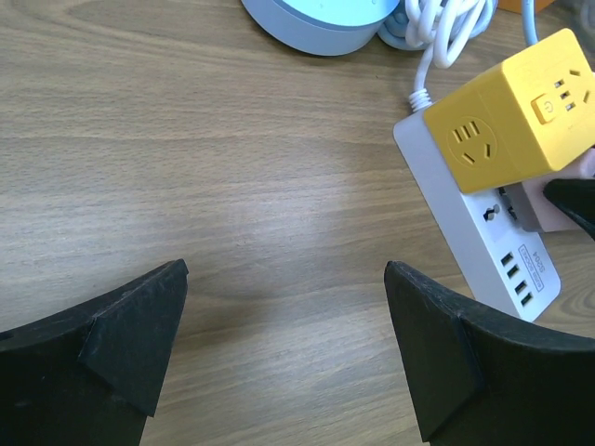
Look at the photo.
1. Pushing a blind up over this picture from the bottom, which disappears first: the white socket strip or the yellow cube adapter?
the white socket strip
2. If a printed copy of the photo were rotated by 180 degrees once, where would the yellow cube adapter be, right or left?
left
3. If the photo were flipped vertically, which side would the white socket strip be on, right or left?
right
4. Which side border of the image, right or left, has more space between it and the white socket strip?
left
